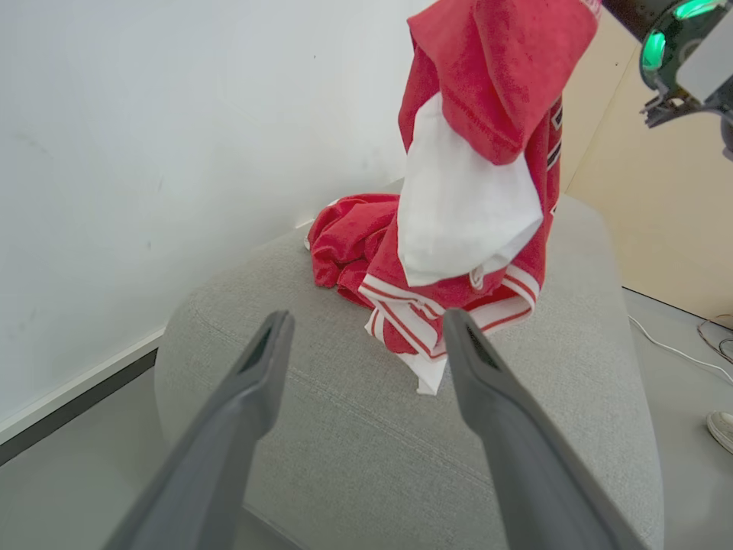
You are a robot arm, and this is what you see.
Tell me: the garment seen at (481, 190) or the seat seen at (405, 465), which is nearer the camera? the garment
What is the distance between the seat seen at (405, 465) and the garment seen at (481, 190), measured point to point? around 240 mm
depth of point (508, 410) around 72 mm
Find the distance between point (679, 383) and the camera. around 1045 mm
How much distance separates the camera from point (369, 95)? around 1046 mm
i need the depth for point (161, 147) around 555 mm
Which is the closer of the two, point (269, 344) or point (124, 389)? point (269, 344)
Estimate the distance between the camera and point (624, 450). around 337 mm
